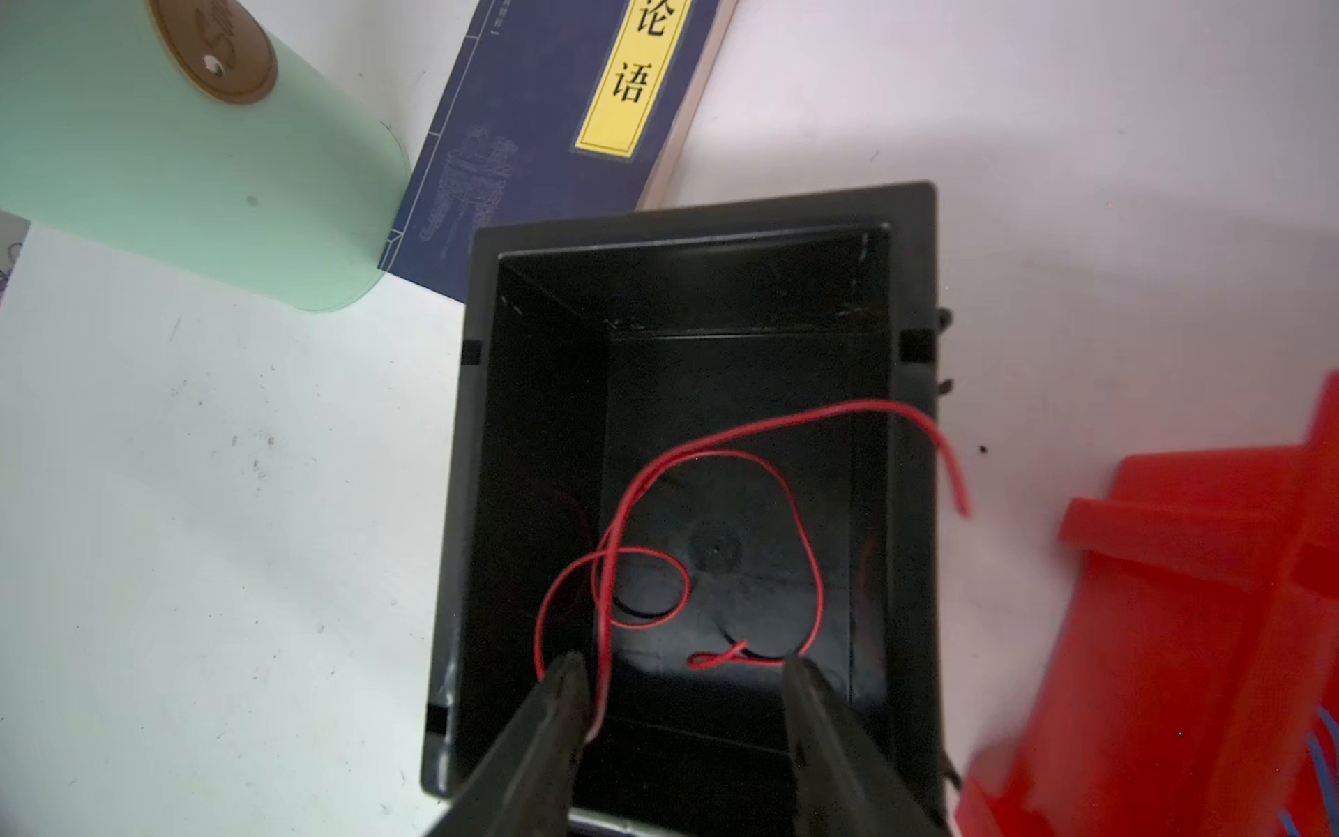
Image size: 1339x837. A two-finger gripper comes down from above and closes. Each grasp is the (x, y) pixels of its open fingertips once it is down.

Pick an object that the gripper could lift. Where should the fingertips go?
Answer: [[609, 497], [667, 498]]

